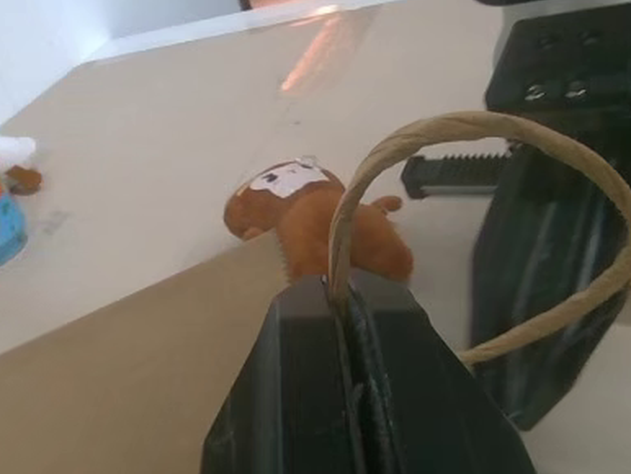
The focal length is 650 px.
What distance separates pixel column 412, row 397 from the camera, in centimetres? 6.5 cm
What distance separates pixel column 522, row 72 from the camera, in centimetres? 17.1 cm
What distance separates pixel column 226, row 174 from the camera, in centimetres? 46.4 cm
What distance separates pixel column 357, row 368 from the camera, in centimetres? 7.2 cm
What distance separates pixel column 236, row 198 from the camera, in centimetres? 35.6 cm
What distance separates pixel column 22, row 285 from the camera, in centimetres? 41.2 cm
